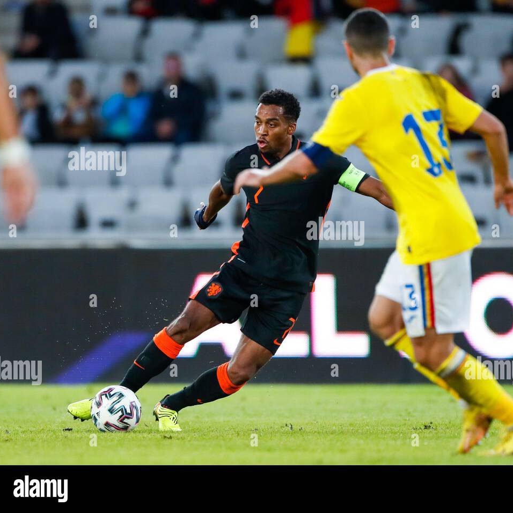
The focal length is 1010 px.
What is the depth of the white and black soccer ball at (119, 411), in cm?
603.5
